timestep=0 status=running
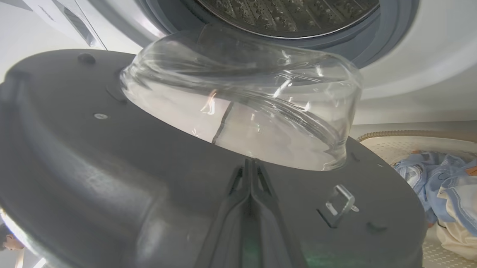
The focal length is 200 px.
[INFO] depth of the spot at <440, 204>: 34 cm
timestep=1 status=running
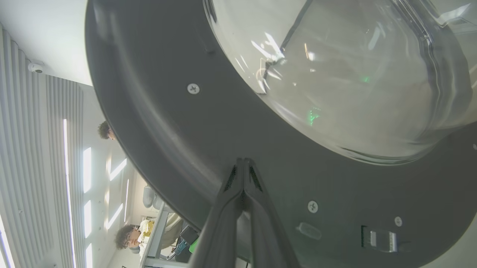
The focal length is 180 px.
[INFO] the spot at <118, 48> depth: 13 cm
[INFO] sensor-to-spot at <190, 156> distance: 12 cm
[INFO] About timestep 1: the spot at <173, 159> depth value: 12 cm
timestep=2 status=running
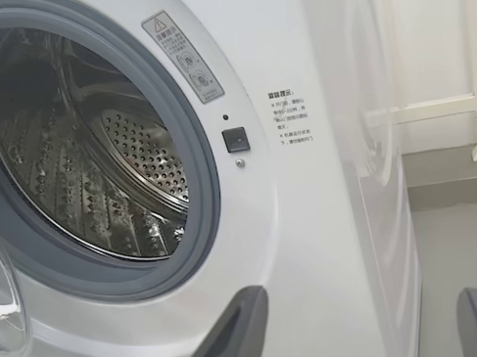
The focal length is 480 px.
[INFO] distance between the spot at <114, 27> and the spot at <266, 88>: 15 cm
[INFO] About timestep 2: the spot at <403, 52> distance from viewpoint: 129 cm
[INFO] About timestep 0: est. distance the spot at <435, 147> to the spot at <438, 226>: 15 cm
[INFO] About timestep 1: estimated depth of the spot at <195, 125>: 13 cm
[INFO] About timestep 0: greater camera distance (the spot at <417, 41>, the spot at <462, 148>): the spot at <462, 148>
